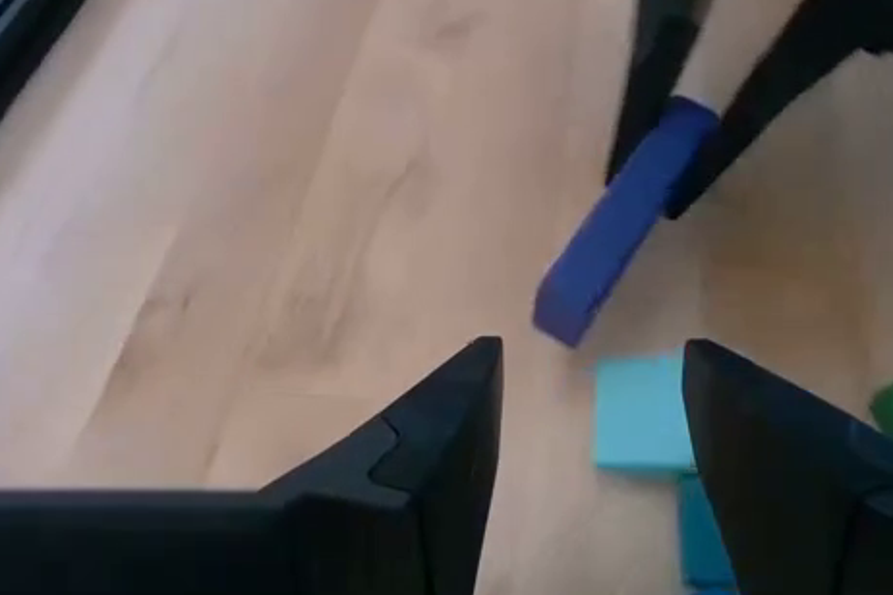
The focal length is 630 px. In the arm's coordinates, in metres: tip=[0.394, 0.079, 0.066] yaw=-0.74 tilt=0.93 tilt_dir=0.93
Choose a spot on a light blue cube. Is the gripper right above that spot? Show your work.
Light blue cube: pixel (642, 437)
Where the gripper would land: (609, 459)
Error right in the picture: about 0.009 m
Error up in the picture: about 0.005 m
Picture right, in the arm's axes = (cos(yaw), sin(yaw)) = (cos(-0.74), sin(-0.74)) = (0.738, -0.674)
Picture up, in the arm's axes = (-sin(yaw), cos(yaw)) = (0.674, 0.738)
Move = error right * picture right + error up * picture up = 0.009 * (0.738, -0.674) + 0.005 * (0.674, 0.738) = (0.010, -0.002) m
New position = tip + move = (0.394, 0.079) + (0.010, -0.002) = (0.404, 0.077) m
Length of the move = sqrt(0.010^2 + (-0.002)^2) = 0.010 m
Lined up (within 0.02 m)? 0.010 < 0.02, so yes
